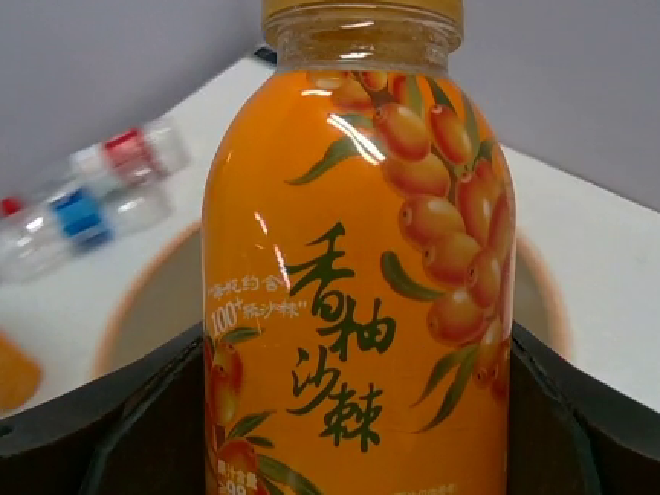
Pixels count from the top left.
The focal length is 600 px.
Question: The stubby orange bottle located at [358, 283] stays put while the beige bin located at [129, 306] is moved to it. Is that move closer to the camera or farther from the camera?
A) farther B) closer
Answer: B

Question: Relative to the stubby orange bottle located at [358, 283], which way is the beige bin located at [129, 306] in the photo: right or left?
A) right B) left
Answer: B

